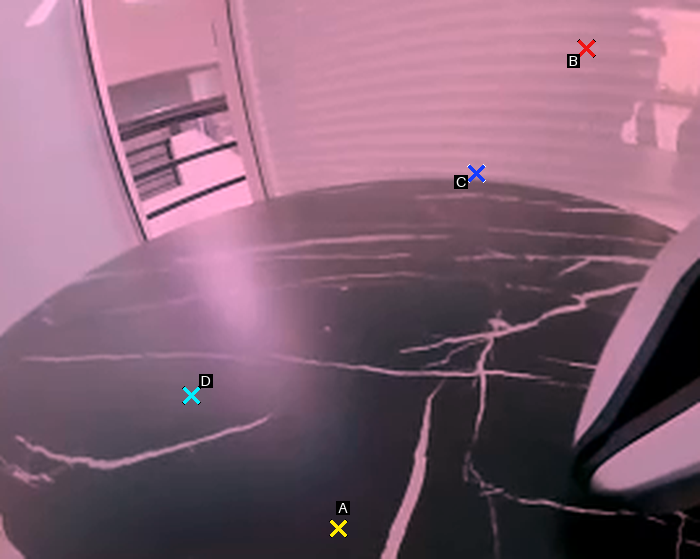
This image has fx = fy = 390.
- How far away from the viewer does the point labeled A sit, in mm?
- ~123 mm
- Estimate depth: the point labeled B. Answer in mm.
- ~414 mm
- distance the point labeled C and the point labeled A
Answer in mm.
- ~554 mm
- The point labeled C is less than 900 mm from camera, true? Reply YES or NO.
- YES
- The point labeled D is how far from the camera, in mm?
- ~225 mm
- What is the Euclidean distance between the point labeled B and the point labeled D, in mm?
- ~529 mm
